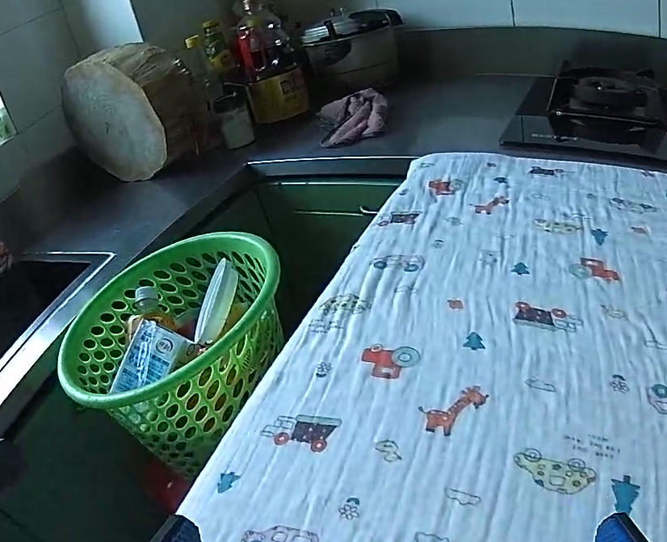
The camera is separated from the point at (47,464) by 56.7cm.
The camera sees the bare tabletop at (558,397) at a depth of 30.3cm.
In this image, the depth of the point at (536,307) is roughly 38.2cm.
